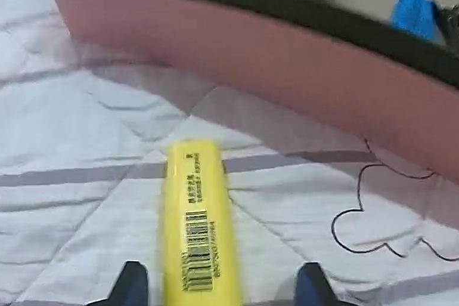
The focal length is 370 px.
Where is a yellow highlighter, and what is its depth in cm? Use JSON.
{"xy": [201, 278], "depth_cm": 11.6}
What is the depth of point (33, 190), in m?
0.149
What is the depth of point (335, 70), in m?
0.131
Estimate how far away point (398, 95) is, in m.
0.124
